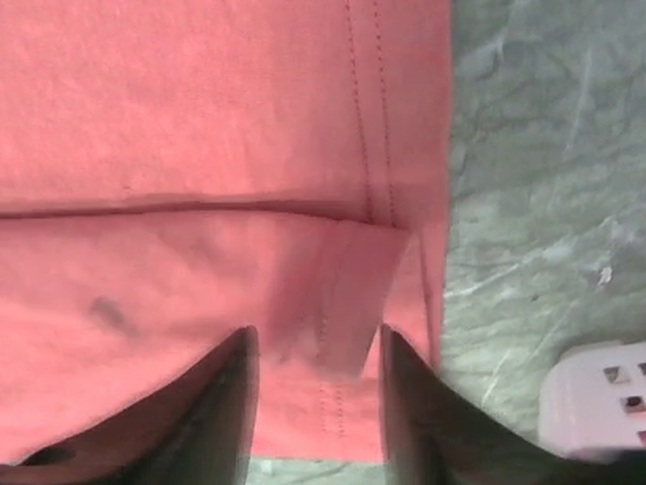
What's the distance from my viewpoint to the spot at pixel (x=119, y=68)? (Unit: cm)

14.5

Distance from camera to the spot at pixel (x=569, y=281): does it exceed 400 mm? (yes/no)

No.

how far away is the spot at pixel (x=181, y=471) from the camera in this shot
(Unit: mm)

82

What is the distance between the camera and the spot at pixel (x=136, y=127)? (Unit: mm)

154

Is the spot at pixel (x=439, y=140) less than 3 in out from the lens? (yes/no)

No.

